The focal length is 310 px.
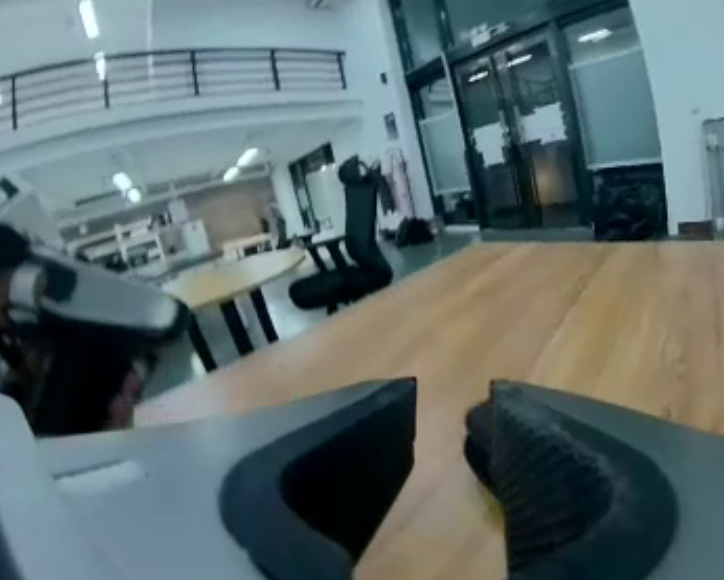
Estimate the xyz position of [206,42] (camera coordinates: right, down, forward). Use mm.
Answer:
(-2579, -3468, 3842)

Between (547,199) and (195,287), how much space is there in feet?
11.906

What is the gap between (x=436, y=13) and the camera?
3.339 metres

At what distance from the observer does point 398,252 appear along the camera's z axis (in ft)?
14.894

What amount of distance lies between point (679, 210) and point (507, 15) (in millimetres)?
3046

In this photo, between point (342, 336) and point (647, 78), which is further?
point (647, 78)

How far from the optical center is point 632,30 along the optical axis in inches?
63.70

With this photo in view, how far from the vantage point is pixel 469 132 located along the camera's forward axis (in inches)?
148.85

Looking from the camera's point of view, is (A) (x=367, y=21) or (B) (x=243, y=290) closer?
(B) (x=243, y=290)

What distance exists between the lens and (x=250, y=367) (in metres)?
0.591

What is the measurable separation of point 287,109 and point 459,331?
508.2 cm

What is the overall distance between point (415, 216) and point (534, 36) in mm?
3149

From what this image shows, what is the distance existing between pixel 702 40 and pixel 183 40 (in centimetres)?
627.1

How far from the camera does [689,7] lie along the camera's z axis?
0.970 metres

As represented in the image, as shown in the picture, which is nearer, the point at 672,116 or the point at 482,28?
the point at 672,116

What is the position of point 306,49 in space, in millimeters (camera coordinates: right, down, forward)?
(-1149, -3902, 4465)

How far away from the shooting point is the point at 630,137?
7.053 feet

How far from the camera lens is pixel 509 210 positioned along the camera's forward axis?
12.428ft

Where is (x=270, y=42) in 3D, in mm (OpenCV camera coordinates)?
(-1700, -3813, 4241)

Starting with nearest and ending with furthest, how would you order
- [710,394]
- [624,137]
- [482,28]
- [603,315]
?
[710,394]
[603,315]
[624,137]
[482,28]

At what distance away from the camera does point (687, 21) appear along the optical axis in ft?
3.450

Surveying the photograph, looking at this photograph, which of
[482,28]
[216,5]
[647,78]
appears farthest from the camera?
[216,5]

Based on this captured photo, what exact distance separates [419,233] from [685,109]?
3666mm
